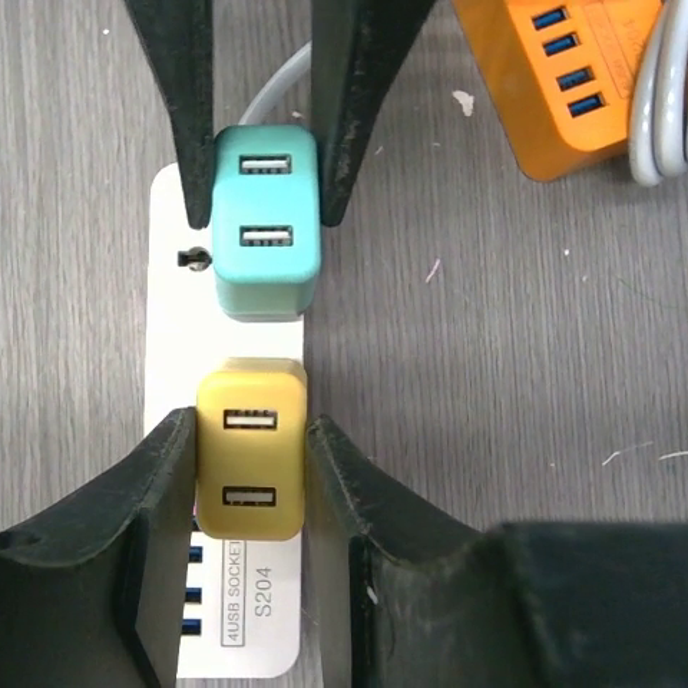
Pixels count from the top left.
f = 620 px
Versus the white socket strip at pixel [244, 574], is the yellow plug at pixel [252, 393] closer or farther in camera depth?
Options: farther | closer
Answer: closer
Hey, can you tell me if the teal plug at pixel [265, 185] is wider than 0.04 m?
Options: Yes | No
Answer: No
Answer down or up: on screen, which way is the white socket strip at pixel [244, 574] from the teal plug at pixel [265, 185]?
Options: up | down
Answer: down
